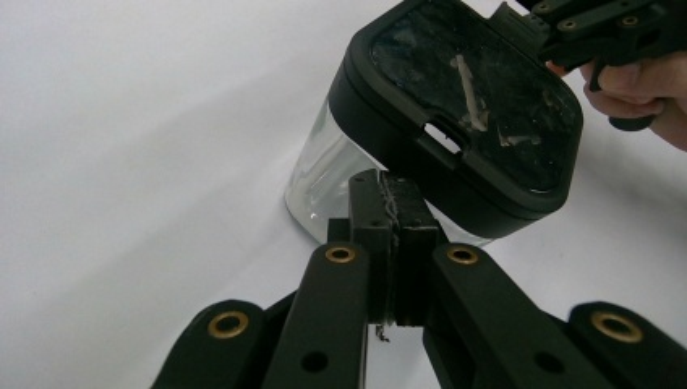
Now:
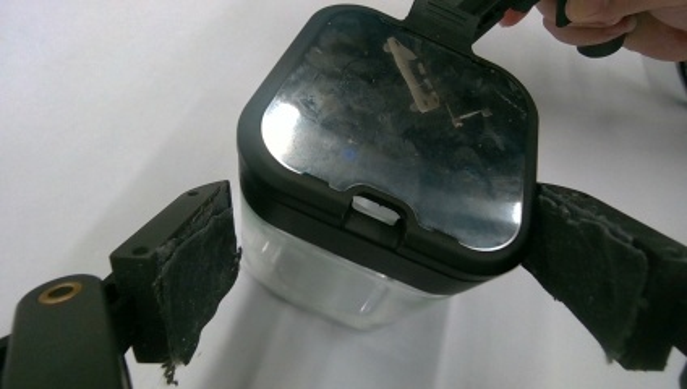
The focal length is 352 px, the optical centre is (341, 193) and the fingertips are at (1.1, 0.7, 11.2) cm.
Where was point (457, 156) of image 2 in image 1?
[515, 120]
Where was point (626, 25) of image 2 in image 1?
[654, 107]
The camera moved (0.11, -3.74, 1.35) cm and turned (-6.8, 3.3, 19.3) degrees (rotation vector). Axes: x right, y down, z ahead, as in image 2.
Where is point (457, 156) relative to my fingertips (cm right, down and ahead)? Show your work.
Match in image 1: (515, 120)
Lens distortion: small
Corrected for the turn = (515, 120) rotated by (6.8, -3.3, -19.3) degrees = (456, 26)
Shift in y = 26 - 156 = -130 px
Pixels from centre = 26 - 193 = -167 px
Depth = (focal length * move down - pixels from centre * move ahead) / shift = (352 * (-3.74) - (-167) * 1.35) / (-130) = (-1316.48 - (-225.45)) / (-130) = -1091.03 / (-130) = 8.4 cm
Right of the camera = (x - centre x) * depth / focal length = (457 - 341) * 8.4 / 352 = 2.8 cm
Down from the camera = (y - centre y) * depth / focal length = (156 - 193) * 8.4 / 352 = -0.9 cm
Offset = (right, down, depth) - fingertips = (2.8, -0.9, 8.4) - (1.1, 0.7, 11.2) = (1.7, -1.6, -2.8) cm
Between the fingers? no
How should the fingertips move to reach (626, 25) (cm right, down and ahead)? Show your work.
Match in image 1: (654, 107)
Lens distortion: small
Corrected for the turn = (654, 107) rotated by (6.8, -3.3, -19.3) degrees = (583, -31)
Shift in y = -31 - 25 = -56 px
Pixels from centre = -31 - 193 = -224 px
Depth = (focal length * move down - pixels from centre * move ahead) / shift = (352 * (-3.74) - (-224) * 1.35) / (-56) = (-1316.48 - (-302.4)) / (-56) = -1014.08 / (-56) = 18.1 cm
Right of the camera ≈ 14.8 cm
Down from the camera ≈ -8.8 cm
Offset = (right, down, depth) - fingertips = (14.8, -8.8, 18.1) - (1.1, 0.7, 11.2) = (13.7, -9.5, 6.9) cm
Between the fingers? no
